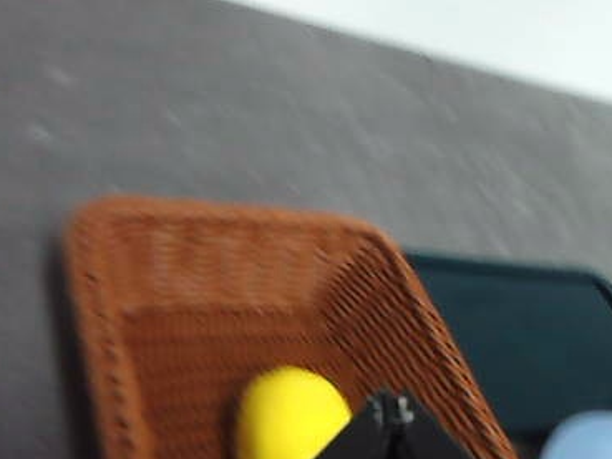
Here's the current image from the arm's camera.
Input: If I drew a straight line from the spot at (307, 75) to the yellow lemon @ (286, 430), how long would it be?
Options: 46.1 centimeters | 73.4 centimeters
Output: 46.1 centimeters
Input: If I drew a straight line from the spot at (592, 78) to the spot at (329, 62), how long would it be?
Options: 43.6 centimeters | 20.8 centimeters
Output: 43.6 centimeters
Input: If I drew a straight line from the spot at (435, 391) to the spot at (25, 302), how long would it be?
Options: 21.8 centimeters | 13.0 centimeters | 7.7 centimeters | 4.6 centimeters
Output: 21.8 centimeters
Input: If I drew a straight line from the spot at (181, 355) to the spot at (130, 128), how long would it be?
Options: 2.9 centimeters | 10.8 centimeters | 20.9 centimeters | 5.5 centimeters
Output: 20.9 centimeters
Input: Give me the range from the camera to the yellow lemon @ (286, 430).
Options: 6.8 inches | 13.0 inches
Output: 13.0 inches
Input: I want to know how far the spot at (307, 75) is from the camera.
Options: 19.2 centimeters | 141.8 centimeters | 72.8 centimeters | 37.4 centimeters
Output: 72.8 centimeters
